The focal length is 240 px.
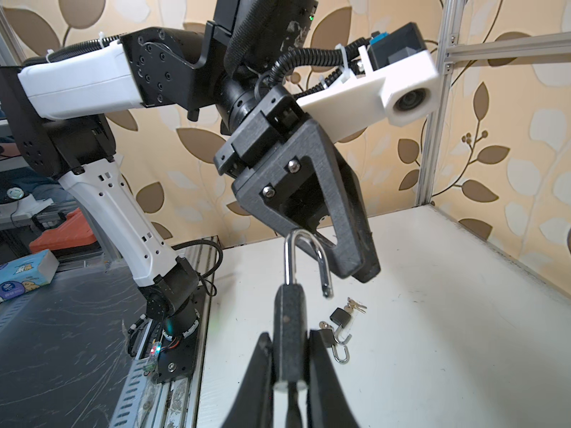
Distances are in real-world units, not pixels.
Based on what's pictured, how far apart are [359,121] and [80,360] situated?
634mm

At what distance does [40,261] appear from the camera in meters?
0.676

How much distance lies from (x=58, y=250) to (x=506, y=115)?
128.8 centimetres

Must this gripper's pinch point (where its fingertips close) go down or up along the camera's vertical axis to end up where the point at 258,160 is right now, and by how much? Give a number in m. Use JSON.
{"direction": "up", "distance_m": 0.082}

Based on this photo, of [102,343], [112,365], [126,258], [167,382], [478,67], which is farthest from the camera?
[478,67]

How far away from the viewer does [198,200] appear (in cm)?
72.5

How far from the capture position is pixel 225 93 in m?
0.217

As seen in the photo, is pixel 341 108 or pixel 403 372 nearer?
pixel 341 108

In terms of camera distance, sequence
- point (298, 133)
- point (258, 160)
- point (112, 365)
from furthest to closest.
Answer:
point (112, 365)
point (258, 160)
point (298, 133)

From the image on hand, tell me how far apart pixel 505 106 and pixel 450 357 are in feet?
1.747

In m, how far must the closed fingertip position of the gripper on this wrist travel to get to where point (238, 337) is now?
0.433

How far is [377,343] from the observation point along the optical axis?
1.421 feet

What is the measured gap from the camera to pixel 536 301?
0.462 metres

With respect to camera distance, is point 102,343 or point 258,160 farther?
point 102,343

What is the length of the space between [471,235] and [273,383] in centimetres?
76.8

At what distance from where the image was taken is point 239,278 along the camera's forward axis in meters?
0.618

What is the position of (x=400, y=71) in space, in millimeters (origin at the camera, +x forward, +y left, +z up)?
(139, -69, 80)

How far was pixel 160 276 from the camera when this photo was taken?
0.408 metres

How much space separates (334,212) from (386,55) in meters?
0.099

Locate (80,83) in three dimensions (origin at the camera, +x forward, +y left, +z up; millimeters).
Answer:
(255, 215, 129)

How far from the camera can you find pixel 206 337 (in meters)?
0.490

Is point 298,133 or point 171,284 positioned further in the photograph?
point 171,284

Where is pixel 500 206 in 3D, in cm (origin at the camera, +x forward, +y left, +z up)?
(59.1, -54.5, 1.9)

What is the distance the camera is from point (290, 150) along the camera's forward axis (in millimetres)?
141

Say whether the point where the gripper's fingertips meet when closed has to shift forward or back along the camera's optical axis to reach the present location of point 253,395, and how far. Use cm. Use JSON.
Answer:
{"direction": "back", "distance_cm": 3.1}

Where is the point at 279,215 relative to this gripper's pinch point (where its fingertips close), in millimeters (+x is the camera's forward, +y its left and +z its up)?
(49, 4, 48)

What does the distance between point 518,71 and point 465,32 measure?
188 mm
